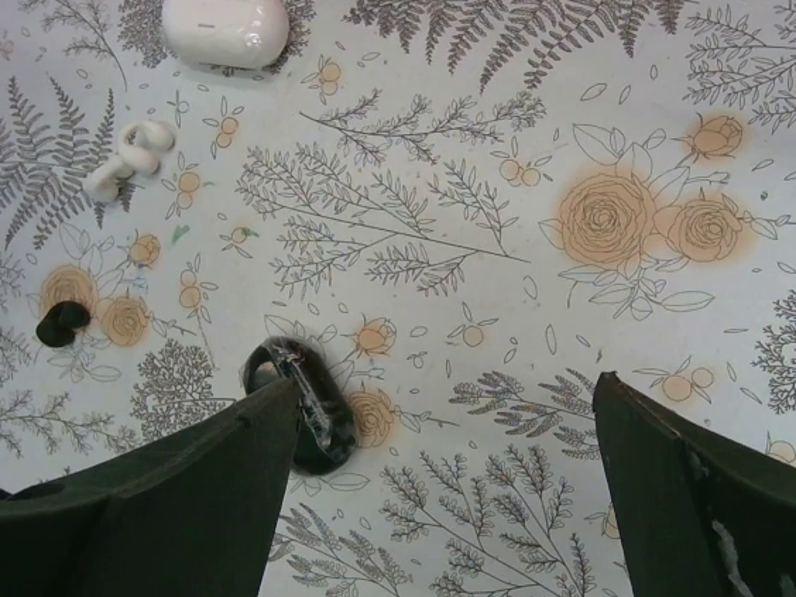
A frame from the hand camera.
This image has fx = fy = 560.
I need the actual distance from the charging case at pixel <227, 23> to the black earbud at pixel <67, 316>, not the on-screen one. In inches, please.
Around 6.9 in.
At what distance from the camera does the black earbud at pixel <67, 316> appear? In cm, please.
It's roughly 29.6 cm from the lens.
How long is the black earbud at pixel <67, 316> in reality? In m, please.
0.027 m.
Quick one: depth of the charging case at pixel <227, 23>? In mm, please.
Around 263 mm.
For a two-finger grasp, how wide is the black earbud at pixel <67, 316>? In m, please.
0.018 m
